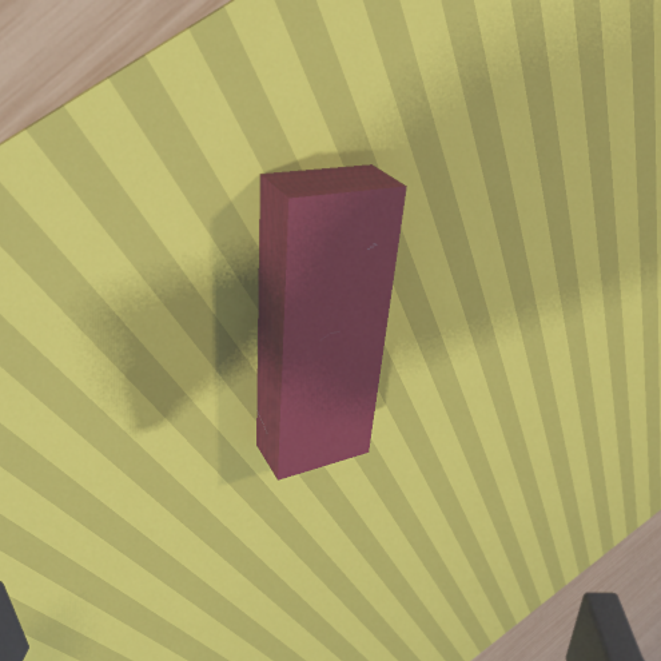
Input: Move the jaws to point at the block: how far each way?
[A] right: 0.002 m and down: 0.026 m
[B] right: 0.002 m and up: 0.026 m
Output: [B] right: 0.002 m and up: 0.026 m
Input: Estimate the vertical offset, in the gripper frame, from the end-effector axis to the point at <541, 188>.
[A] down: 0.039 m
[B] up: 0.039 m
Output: [B] up: 0.039 m
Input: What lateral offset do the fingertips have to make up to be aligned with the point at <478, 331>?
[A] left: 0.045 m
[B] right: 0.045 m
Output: [B] right: 0.045 m
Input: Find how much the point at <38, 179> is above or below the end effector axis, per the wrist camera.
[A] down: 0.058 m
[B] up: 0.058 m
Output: [B] up: 0.058 m
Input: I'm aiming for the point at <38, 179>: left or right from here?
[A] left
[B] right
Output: [A] left
